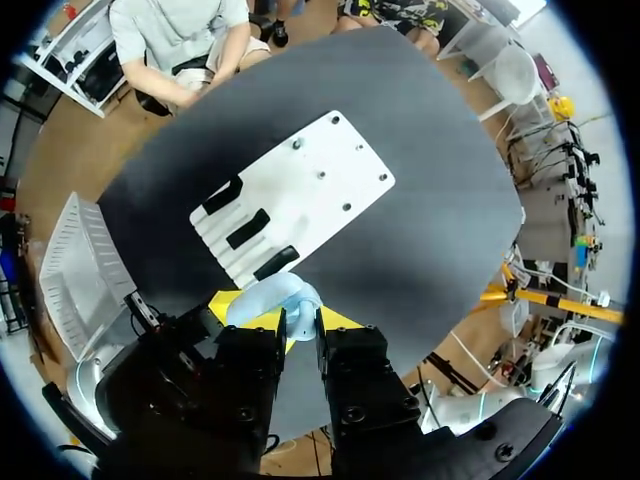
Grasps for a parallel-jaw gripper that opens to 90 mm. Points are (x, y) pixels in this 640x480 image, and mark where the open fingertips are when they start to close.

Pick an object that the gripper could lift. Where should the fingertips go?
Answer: [[241, 218], [259, 242]]

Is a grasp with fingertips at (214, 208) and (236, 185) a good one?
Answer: No

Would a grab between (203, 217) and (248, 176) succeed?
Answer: Yes

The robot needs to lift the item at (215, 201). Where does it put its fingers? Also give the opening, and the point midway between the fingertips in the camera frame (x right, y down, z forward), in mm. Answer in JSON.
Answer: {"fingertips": [[218, 187], [234, 209]], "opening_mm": 43, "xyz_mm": [-119, -52, 289]}

